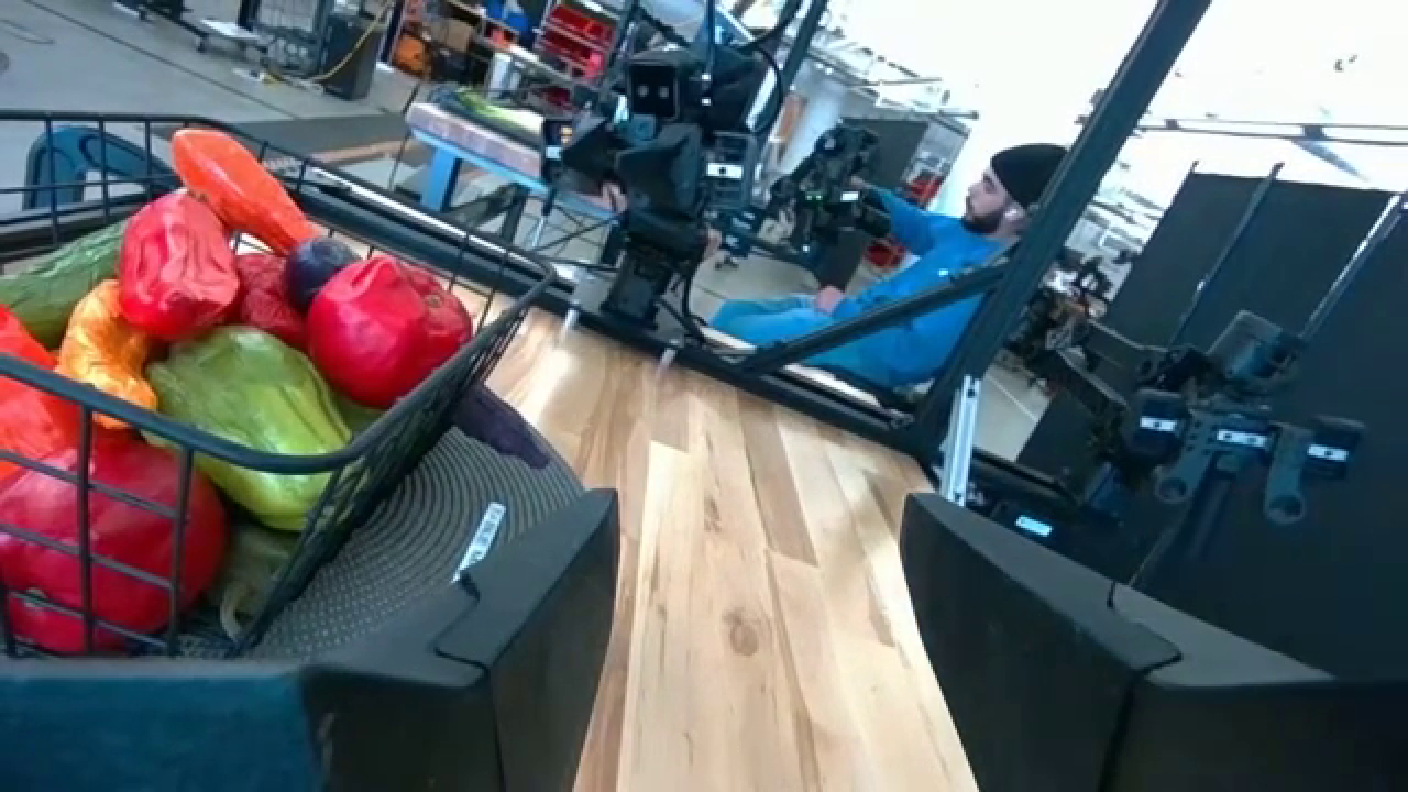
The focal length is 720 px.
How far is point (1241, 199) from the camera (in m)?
2.807
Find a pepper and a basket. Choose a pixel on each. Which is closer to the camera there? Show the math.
Pepper: pixel (179, 278), depth ≈ 27.1 cm
Basket: pixel (95, 168), depth ≈ 53.5 cm
Compare the depths: 27.1 < 53.5
Answer: pepper
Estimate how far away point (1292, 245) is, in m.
2.541
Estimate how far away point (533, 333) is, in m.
0.668
